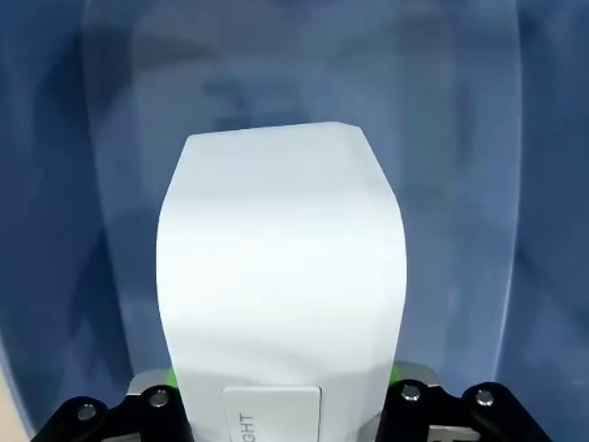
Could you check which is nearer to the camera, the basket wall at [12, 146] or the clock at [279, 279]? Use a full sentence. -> When the basket wall at [12, 146] and the clock at [279, 279] are compared by distance to the camera, the closer is the clock.
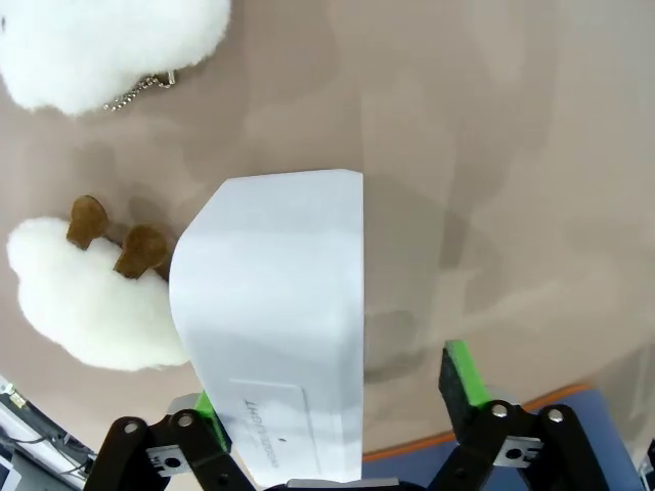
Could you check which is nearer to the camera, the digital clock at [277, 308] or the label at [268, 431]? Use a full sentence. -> When the digital clock at [277, 308] and the label at [268, 431] are compared by distance to the camera, the closer is the digital clock.
